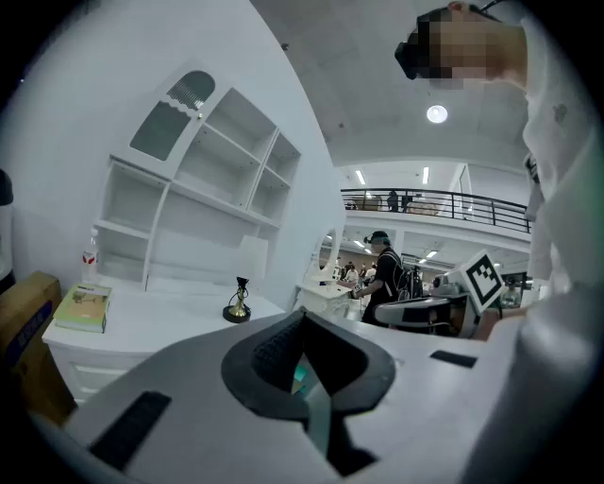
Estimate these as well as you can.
Let me know the depth of the lamp at 242,284. I need it in inches. Format: JSON

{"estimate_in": 23.8}

Compared with the spot at 181,237, is the spot at 287,123 closer to the camera? Format: JSON

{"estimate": false}

The spot at 331,175 and the spot at 199,227: which is further from the camera? Format: JSON

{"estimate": "spot at 331,175"}

Depth estimate for the spot at 367,178, please. I need it in inches. Format: JSON

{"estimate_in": 211.1}

